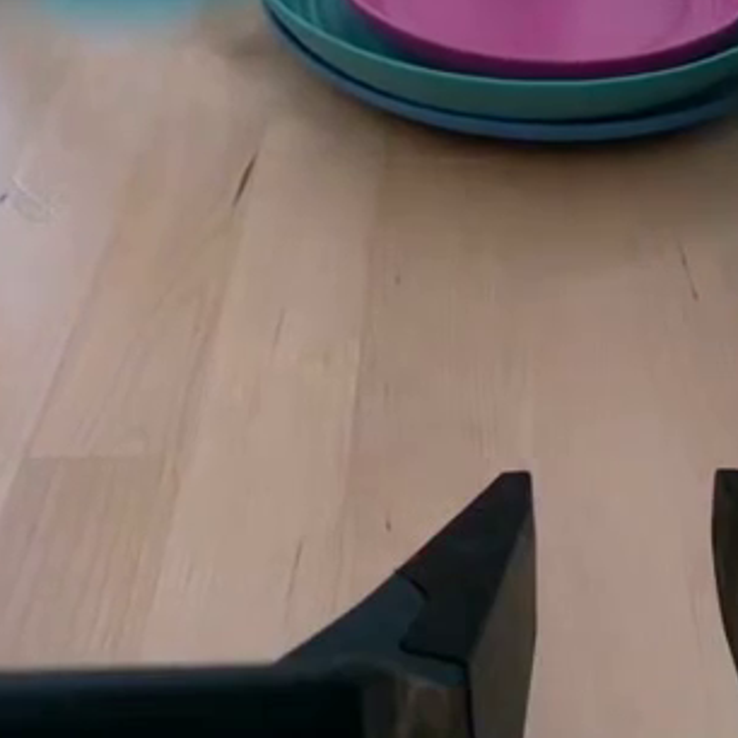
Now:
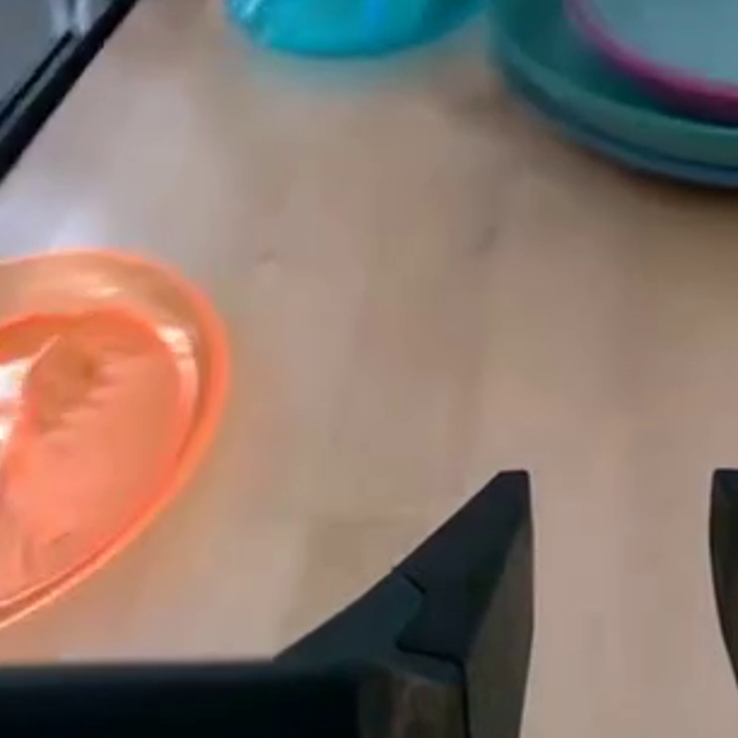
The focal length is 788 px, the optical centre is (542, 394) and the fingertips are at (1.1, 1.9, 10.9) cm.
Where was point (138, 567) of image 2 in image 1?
out of view
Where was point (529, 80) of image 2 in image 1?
[284, 24]
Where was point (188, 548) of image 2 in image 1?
out of view
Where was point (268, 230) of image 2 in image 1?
[13, 166]
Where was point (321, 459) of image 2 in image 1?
[42, 398]
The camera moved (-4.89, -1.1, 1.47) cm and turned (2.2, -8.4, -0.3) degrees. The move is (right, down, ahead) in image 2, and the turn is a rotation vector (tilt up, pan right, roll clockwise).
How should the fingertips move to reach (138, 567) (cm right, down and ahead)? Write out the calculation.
In image 1: out of view, so can't triangulate
Estimated depth ≈ 22.7 cm
Right of the camera ≈ -11.8 cm
Down from the camera ≈ 5.0 cm
Offset = (right, down, depth) - fingertips = (-11.8, 5.0, 22.7) - (1.1, 1.9, 10.9) = (-12.9, 3.1, 11.8) cm
Between the fingers? no
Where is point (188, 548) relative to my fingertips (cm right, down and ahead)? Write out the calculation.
In image 1: out of view, so can't triangulate
Estimated depth ≈ 23.0 cm
Right of the camera = (x - centre x) × depth / focal length = (188 - 542) × 23.0 / 788 = -10.3 cm
Down from the camera = (y - centre y) × depth / focal length = (548 - 394) × 23.0 / 788 = 4.5 cm
Offset = (right, down, depth) - fingertips = (-10.3, 4.5, 23.0) - (1.1, 1.9, 10.9) = (-11.4, 2.6, 12.1) cm
Between the fingers? no
